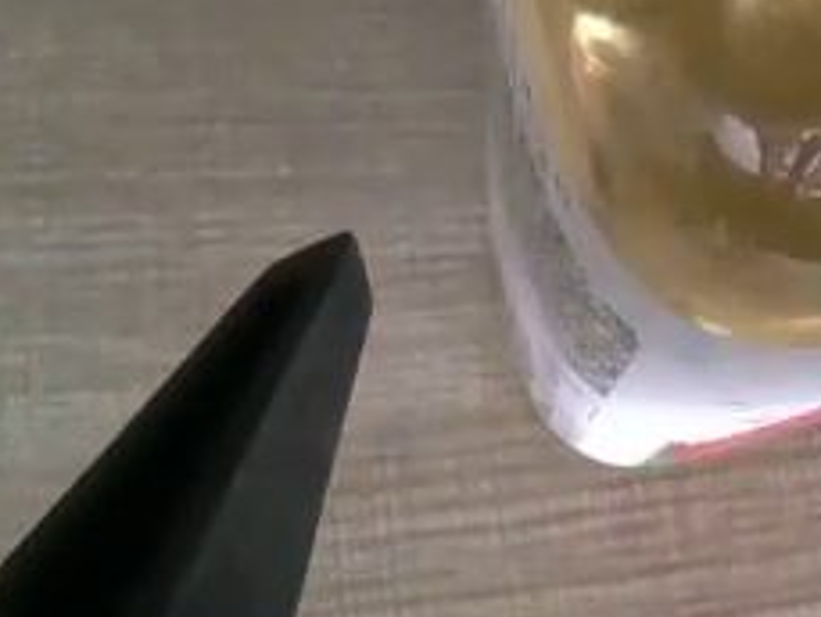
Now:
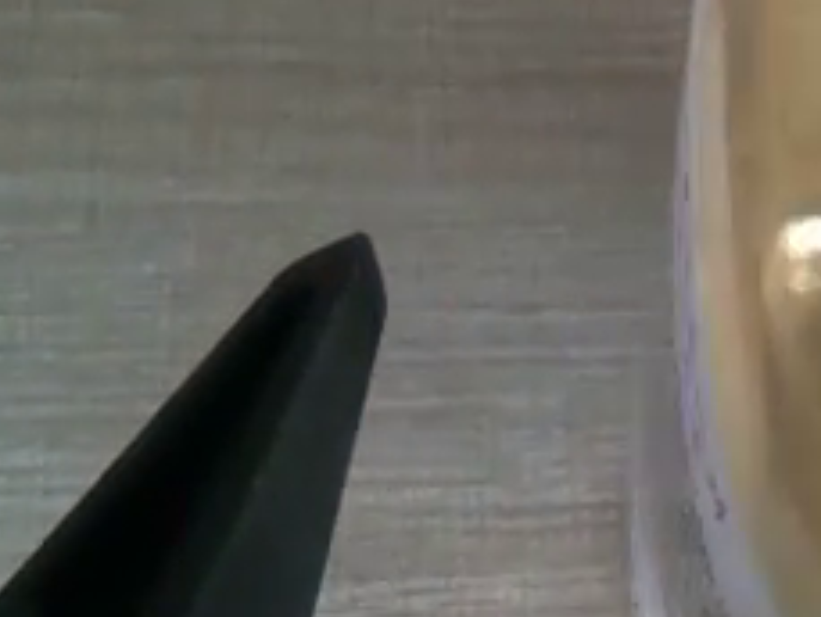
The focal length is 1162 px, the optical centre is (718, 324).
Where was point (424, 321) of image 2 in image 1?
[275, 99]
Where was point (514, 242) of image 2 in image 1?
[351, 29]
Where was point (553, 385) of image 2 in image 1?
[391, 155]
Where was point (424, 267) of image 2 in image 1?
[273, 54]
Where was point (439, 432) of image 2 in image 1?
[290, 196]
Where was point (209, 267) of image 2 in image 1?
[70, 52]
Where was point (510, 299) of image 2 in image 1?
[349, 80]
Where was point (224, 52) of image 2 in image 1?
out of view
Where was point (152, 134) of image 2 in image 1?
out of view
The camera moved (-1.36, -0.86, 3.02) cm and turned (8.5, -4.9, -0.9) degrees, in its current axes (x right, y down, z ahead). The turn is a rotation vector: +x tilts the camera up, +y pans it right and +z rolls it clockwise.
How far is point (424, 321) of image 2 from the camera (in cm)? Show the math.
In image 1: (275, 99)
Lens distortion: small
With the camera's turn undone = (275, 99) rotated by (-8.5, 4.9, 0.9) degrees = (394, 272)
Parallax in y = 272 - 321 = -49 px
Pixels from centre = 272 - 324 = -52 px
Depth = (focal length * move down - pixels from centre * move ahead) / parallax = (1162 * (-0.86) - (-52) * 3.02) / (-49) = (-999.32 - (-157.04)) / (-49) = -842.28 / (-49) = 17.2 cm
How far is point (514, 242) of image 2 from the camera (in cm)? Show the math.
In image 1: (351, 29)
Lens distortion: small
With the camera's turn undone = (351, 29) rotated by (-8.5, 4.9, 0.9) degrees = (469, 207)
Parallax in x = 469 - 514 = -45 px
Pixels from centre = 469 - 718 = -249 px
Depth = (focal length * move right - pixels from centre * move ahead) / parallax = (1162 * (-1.36) - (-249) * 3.02) / (-45) = (-1580.32 - (-751.98)) / (-45) = -828.34 / (-45) = 18.4 cm
